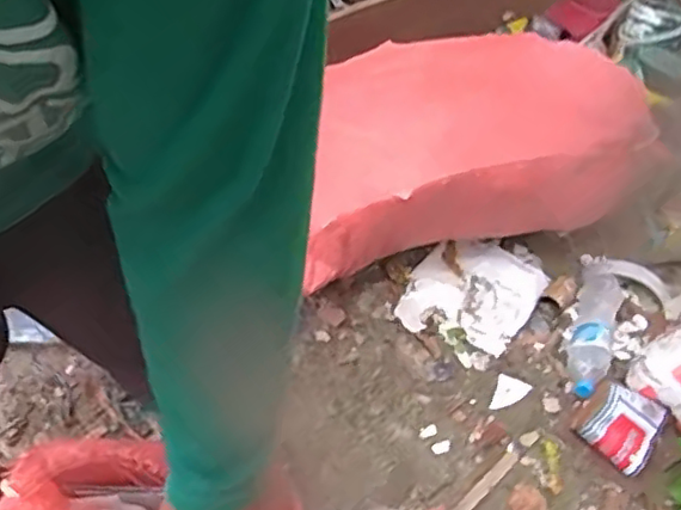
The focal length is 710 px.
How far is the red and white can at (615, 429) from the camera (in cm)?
127.4
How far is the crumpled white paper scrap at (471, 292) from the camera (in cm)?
143.7
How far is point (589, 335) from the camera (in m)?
1.349
